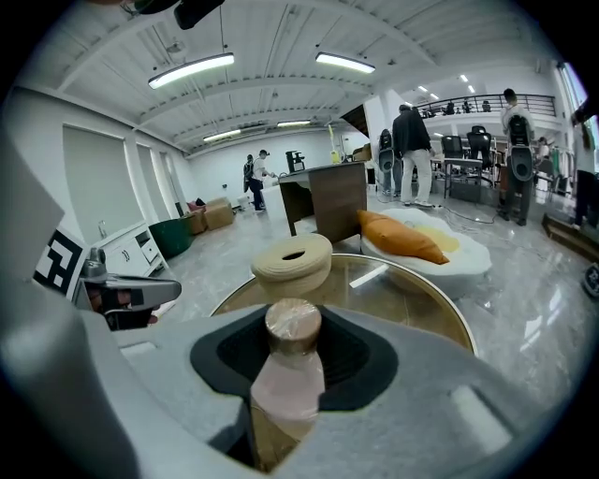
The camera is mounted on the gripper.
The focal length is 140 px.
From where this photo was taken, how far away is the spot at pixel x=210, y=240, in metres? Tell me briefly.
The z-distance from the camera to the spot at pixel x=210, y=240 is 2.441m.
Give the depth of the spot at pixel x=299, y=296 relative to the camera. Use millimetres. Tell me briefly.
Along the camera's viewing axis, the spot at pixel x=299, y=296 is 350mm out.
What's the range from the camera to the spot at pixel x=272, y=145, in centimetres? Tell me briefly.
Seen from the camera, the spot at pixel x=272, y=145 lies at a depth of 492.6cm.
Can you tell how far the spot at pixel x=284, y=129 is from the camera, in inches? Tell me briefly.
Measured from the camera, the spot at pixel x=284, y=129 is 186.1in away.
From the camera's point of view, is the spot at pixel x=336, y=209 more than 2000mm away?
no
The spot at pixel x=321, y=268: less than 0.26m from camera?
no
